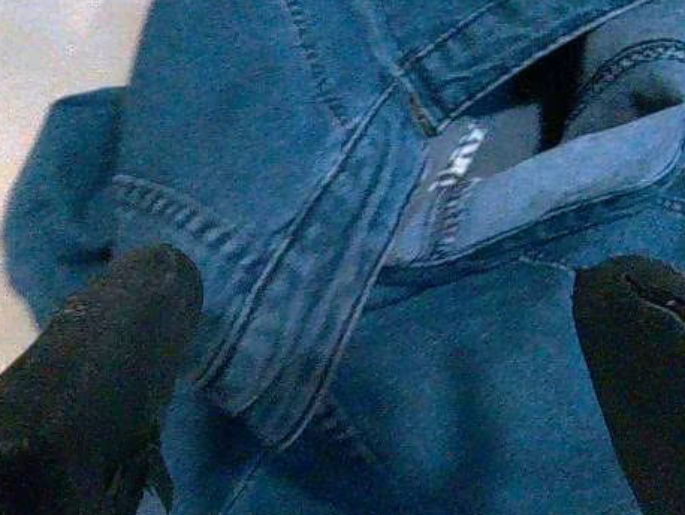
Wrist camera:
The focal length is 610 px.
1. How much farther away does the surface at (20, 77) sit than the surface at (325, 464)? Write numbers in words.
Four centimetres.
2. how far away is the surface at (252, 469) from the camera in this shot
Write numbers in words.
Twenty-one centimetres.
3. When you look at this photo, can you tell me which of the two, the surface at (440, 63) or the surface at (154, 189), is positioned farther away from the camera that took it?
The surface at (440, 63).
